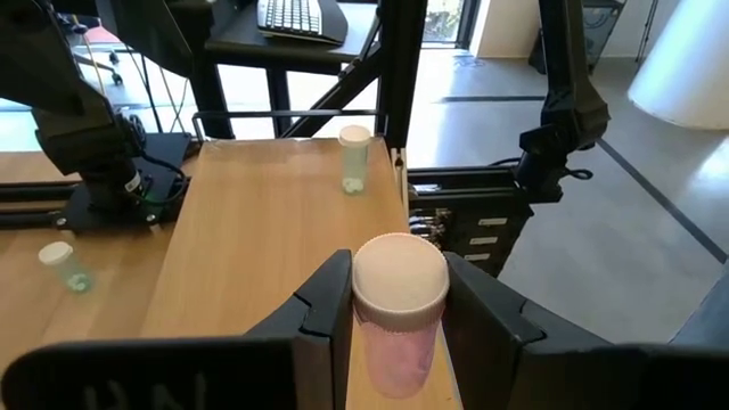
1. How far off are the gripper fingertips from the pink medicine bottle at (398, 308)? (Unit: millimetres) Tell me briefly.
About 18 millimeters straight-line.
